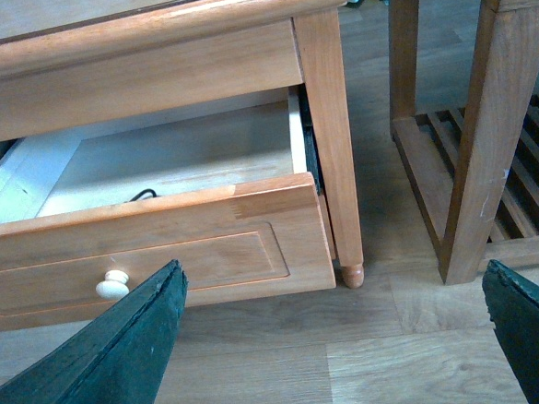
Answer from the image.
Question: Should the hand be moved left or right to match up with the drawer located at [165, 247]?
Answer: Left

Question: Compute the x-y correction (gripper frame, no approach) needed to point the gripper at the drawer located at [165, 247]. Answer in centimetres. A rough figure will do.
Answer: Left 11 cm, down 12 cm

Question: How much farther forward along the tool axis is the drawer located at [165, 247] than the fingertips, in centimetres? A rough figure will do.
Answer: Approximately 15 cm

